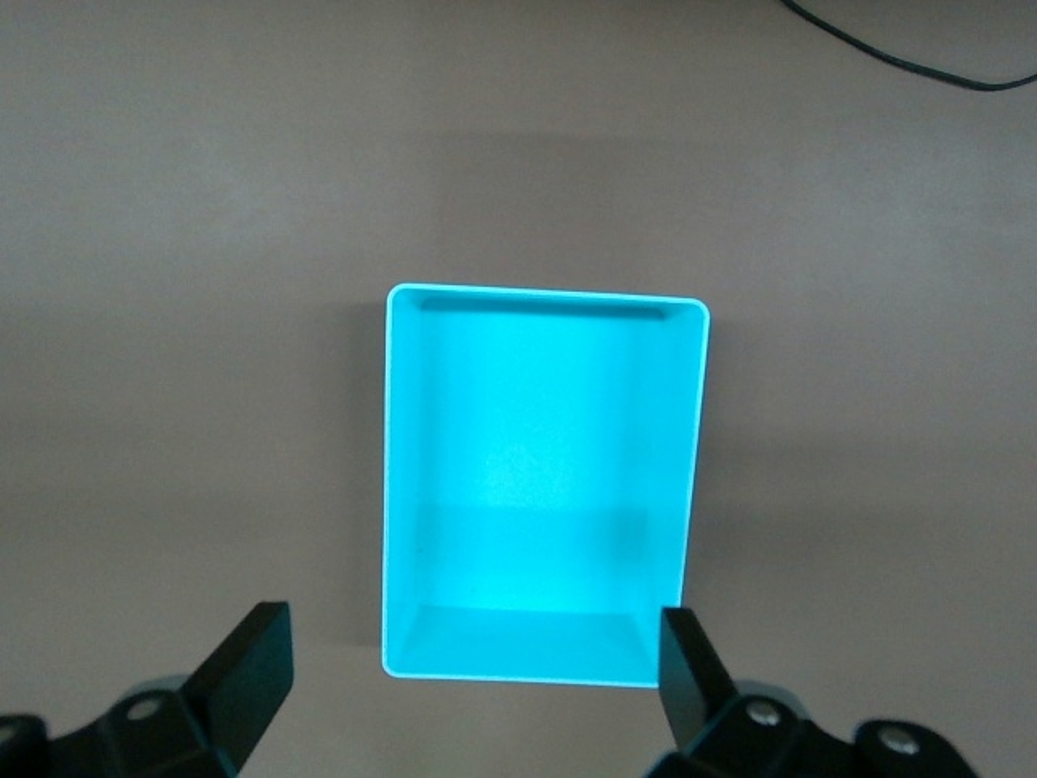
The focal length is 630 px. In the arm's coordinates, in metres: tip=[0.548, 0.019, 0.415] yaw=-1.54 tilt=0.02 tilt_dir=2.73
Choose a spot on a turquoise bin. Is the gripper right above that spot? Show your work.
Turquoise bin: at (541, 409)
Spot straight below the gripper: (509, 401)
Offset right in the image: about 0.027 m
Offset up in the image: about -0.007 m
Image right, in the arm's axes = (cos(yaw), sin(yaw)) = (cos(-1.54), sin(-1.54)) = (0.031, -1.000)
Image up, in the arm's axes = (-sin(yaw), cos(yaw)) = (1.000, 0.031)
Move = offset right * image right + offset up * image up = 0.027 * (0.031, -1.000) + (-0.007) * (1.000, 0.031) = (-0.006, -0.027) m
New position = tip + move = (0.548, 0.019) + (-0.006, -0.027) = (0.542, -0.008) m
Length of the move = sqrt((-0.006)^2 + (-0.027)^2) = 0.028 m
Lined up (within 0.02 m)? 0.028 >= 0.02, so no
